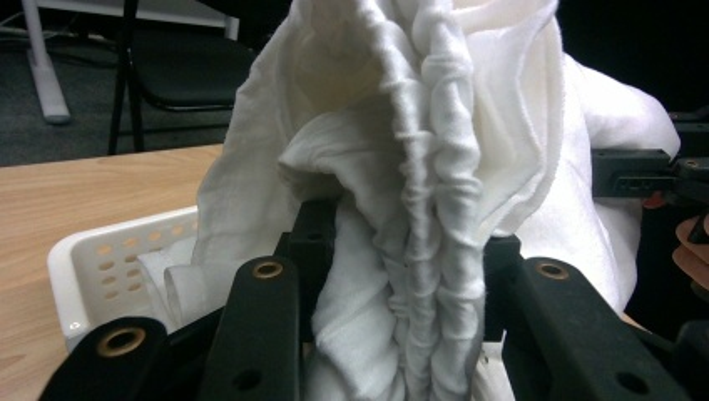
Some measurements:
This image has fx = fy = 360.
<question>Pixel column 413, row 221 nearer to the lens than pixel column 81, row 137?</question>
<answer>yes</answer>
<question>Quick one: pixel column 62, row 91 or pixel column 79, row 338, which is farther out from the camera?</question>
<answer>pixel column 62, row 91</answer>
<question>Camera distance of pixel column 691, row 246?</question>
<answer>8.2 inches</answer>
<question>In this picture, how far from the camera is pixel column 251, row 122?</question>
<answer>4.7 inches</answer>
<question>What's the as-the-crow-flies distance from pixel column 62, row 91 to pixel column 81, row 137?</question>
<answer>12.8 inches</answer>
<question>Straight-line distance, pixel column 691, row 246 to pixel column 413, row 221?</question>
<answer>9.1 inches</answer>
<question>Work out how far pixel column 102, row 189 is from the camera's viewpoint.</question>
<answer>13.7 inches</answer>
